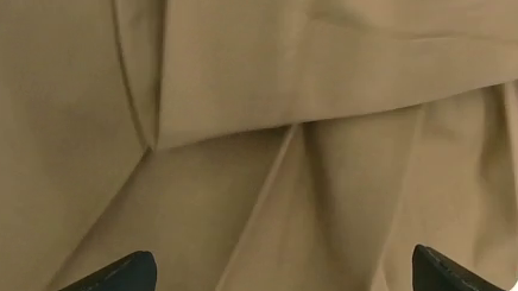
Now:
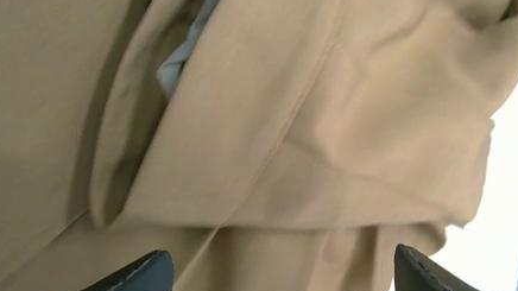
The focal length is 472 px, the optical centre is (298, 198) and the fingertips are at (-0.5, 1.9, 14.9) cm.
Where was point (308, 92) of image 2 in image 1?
out of view
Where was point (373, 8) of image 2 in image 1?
out of view
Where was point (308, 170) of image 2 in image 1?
[354, 44]
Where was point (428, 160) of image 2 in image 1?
out of view
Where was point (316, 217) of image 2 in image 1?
[386, 95]
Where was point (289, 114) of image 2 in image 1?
out of view
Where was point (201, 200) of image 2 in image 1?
[243, 104]
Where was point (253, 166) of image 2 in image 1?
[286, 55]
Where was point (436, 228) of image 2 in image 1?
out of view
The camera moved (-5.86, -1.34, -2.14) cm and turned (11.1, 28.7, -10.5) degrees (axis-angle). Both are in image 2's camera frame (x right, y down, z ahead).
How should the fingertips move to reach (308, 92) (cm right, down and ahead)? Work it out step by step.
In image 1: out of view, so can't triangulate
Estimated depth: about 16.4 cm
Right of the camera = (x - centre x) * depth / focal length = (308 - 298) * 16.4 / 472 = 0.3 cm
Down from the camera = (y - centre y) * depth / focal length = (92 - 198) * 16.4 / 472 = -3.7 cm
From the fingertips = (right, down, depth) - fingertips = (0.3, -3.7, 16.4) - (-0.5, 1.9, 14.9) = (0.8, -5.6, 1.5) cm
Between the fingers? no
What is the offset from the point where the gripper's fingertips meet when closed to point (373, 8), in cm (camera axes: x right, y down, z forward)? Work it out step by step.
In image 1: out of view, so can't triangulate
Estimated depth: about 17.2 cm
Right of the camera = (x - centre x) * depth / focal length = (373 - 298) * 17.2 / 472 = 2.7 cm
Down from the camera = (y - centre y) * depth / focal length = (8 - 198) * 17.2 / 472 = -6.9 cm
From the fingertips = (right, down, depth) - fingertips = (2.7, -6.9, 17.2) - (-0.5, 1.9, 14.9) = (3.2, -8.8, 2.3) cm
Between the fingers? no
